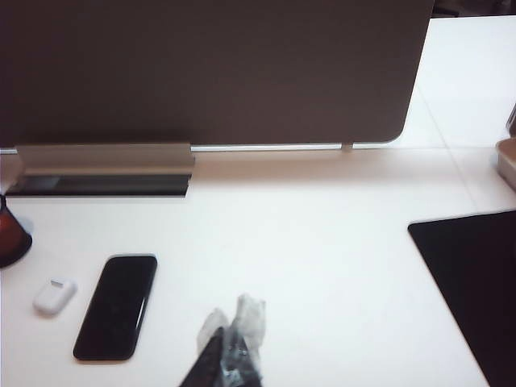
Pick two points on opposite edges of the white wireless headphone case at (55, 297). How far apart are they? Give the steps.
True span ≈ 4.6 cm
Edges: (43, 287), (66, 306)
Apparent span = √((66 − 43)² + (306 − 287)²) = 30 px
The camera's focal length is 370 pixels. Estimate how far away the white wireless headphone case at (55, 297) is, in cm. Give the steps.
Distance from the camera = focal length × true span / apparent span = 370 × 4.6 / 30 = 56.7 cm
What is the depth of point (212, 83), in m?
0.67
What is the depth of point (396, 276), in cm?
55.4
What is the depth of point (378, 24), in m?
0.58
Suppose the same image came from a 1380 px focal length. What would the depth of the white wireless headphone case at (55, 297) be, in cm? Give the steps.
Distance from the camera = focal length × true span / apparent span = 1380 × 4.6 / 30 = 211.6 cm
